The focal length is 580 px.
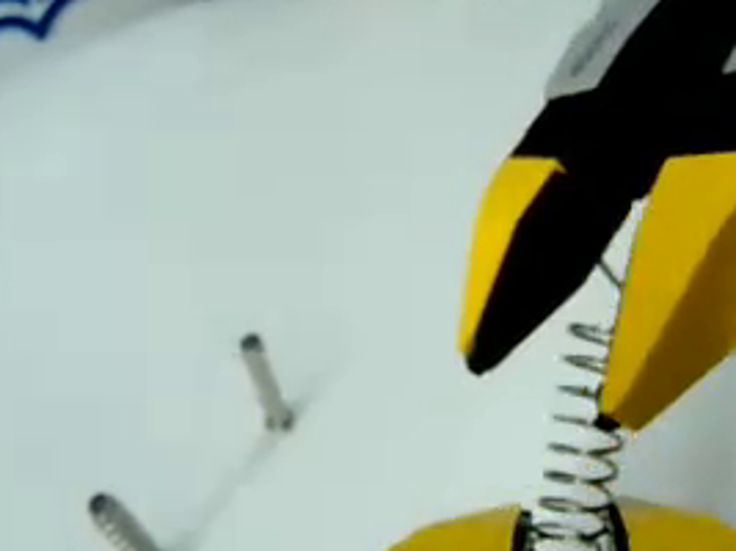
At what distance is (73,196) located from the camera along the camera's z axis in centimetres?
51.2

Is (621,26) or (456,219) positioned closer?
(621,26)

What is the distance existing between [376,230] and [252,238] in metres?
0.093

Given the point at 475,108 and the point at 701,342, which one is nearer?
the point at 701,342

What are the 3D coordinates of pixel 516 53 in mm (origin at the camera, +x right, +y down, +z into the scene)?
(187, -295, 719)

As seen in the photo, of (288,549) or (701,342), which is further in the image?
(288,549)

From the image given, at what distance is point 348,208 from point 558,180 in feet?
1.103

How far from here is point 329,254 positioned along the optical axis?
40.5 cm

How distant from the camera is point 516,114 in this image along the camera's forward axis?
56.1 cm

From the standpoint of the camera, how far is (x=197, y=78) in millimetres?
741

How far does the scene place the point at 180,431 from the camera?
29.7 centimetres

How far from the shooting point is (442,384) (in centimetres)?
30.4

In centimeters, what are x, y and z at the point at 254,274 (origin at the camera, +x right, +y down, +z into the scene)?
(-7.8, 0.0, 39.6)

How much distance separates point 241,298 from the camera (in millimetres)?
376

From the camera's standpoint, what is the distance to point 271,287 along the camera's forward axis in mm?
382

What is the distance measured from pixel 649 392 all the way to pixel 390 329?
10.21 inches

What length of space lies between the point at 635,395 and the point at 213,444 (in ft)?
0.819
